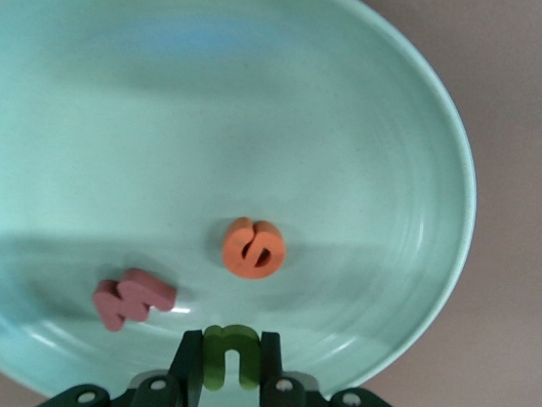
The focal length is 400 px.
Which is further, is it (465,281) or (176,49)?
(465,281)

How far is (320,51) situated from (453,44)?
0.048 meters

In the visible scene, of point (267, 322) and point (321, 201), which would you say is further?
point (267, 322)

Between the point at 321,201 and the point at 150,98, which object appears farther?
the point at 321,201

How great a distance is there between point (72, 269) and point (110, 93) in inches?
3.09

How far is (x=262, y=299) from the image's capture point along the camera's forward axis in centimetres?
17.8

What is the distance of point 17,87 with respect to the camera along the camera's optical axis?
0.119m

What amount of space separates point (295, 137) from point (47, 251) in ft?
0.358

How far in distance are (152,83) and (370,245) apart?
0.105 m

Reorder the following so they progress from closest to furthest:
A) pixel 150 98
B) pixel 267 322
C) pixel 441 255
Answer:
pixel 150 98
pixel 441 255
pixel 267 322

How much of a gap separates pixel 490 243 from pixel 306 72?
117mm

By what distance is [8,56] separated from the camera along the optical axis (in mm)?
110

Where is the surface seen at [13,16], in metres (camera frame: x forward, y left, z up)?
(0.100, 0.066, 0.048)

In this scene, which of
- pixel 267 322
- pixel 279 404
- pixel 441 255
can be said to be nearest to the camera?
pixel 279 404

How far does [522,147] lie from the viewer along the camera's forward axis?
0.156 meters

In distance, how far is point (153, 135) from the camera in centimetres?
13.7

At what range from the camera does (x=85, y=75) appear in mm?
124

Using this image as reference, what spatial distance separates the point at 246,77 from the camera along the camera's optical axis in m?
0.129

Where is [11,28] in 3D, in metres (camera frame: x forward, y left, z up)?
(0.103, 0.068, 0.046)

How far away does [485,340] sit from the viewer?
21.3cm

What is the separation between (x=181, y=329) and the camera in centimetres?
18.4

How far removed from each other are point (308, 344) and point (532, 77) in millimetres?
142

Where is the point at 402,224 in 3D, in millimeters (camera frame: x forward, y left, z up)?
(157, -51, -8)
